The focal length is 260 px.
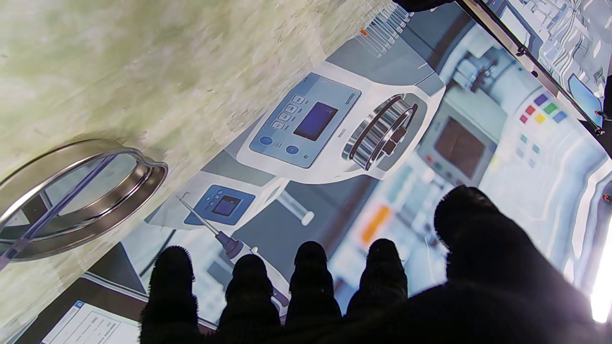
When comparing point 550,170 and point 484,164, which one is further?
point 550,170

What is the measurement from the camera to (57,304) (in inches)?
18.40

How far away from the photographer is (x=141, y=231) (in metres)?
0.533

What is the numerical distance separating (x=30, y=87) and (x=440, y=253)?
0.819m

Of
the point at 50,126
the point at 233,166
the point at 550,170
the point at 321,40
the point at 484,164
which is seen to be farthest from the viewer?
the point at 550,170

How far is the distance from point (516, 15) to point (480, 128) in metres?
0.914

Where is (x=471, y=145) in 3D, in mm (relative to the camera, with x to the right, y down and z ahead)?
(564, -91, 881)

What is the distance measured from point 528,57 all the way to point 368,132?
1.101 metres

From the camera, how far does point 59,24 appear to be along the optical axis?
0.394 ft

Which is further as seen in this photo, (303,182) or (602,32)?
(602,32)

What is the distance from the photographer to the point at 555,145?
100.4 cm

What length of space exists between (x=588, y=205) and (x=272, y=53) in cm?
129.9

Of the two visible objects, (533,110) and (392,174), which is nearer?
(392,174)

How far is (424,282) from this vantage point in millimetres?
676

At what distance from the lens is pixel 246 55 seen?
1.005 feet

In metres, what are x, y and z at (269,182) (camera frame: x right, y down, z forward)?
(-0.083, 0.023, 0.631)

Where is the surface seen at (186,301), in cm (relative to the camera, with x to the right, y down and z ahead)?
(-4.5, 4.9, 9.9)

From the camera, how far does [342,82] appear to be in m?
0.796

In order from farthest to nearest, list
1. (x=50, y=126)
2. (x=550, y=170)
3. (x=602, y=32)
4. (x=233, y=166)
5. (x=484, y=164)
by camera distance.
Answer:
(x=602, y=32)
(x=550, y=170)
(x=484, y=164)
(x=233, y=166)
(x=50, y=126)

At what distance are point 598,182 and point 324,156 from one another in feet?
3.832

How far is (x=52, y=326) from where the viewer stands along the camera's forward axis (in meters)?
0.457

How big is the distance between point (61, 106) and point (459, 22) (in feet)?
4.209

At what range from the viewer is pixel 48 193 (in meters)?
0.194
